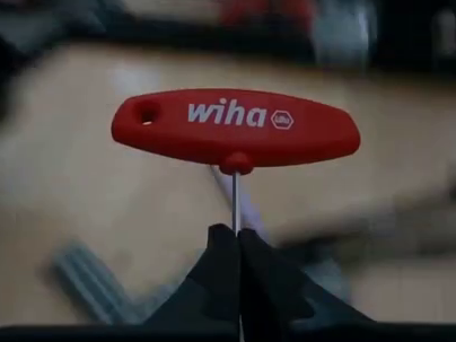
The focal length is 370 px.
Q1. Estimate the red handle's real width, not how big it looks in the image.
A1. 26 millimeters

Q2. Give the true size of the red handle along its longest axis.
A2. 78 millimeters

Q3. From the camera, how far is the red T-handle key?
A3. 113 millimeters

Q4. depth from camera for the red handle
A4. 114 millimeters

